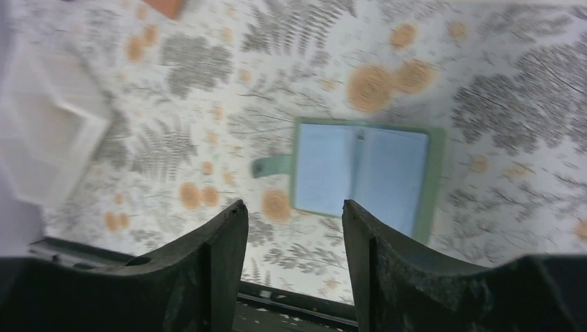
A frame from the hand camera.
**how far away is the surface at (255, 318) from the camera in this shot
(Unit: centimeters) Answer in a sentence.**
The surface at (255, 318) sits about 40.3 cm away.

**how far away is the surface at (185, 123) from the camera in this shot
(Unit: centimeters) Answer in a sentence.**
The surface at (185, 123) sits about 41.8 cm away.

**how far away is the surface at (149, 218) from the camera in this shot
(Unit: centimeters) Answer in a sentence.**
The surface at (149, 218) sits about 48.1 cm away.

**how far away is the surface at (126, 319) from the camera in this shot
(Unit: centimeters) Answer in a sentence.**
The surface at (126, 319) sits about 4.9 cm away.

**how far away is the surface at (166, 16) from the camera in this shot
(Unit: centimeters) Answer in a sentence.**
The surface at (166, 16) sits about 39.3 cm away.

**how far away is the surface at (406, 46) from the camera in this shot
(Unit: centimeters) Answer in a sentence.**
The surface at (406, 46) sits about 27.6 cm away.

**Quick one: depth of the surface at (145, 98)? (Unit: centimeters) Tell me briefly.**
Somewhere near 45.1 cm.

**I want to know how far the surface at (406, 46) is from the surface at (126, 319). (Unit: centimeters) Tell me briefly.**
roughly 29.6 cm

